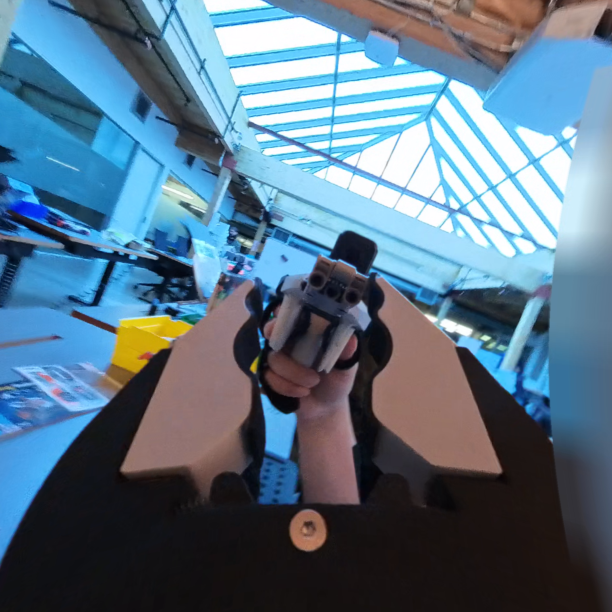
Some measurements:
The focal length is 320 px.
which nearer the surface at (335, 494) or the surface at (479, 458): the surface at (479, 458)
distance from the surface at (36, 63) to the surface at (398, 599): 604.5 centimeters
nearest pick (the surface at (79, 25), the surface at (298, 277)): the surface at (298, 277)
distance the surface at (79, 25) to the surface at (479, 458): 633.8 centimeters
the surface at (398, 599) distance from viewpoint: 4.2 centimeters
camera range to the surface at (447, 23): 215.2 centimeters
